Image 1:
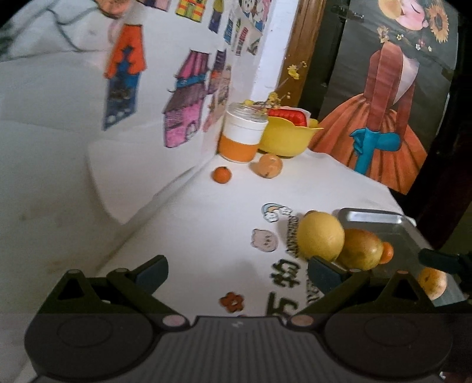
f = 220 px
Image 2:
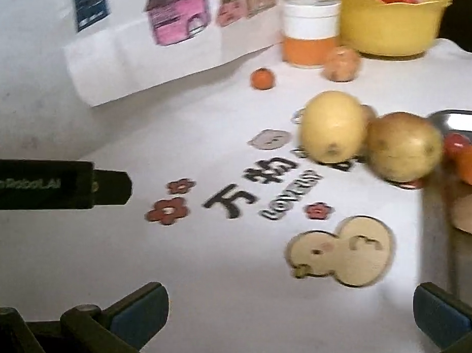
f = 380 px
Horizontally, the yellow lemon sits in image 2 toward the right.
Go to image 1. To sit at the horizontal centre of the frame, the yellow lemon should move left.
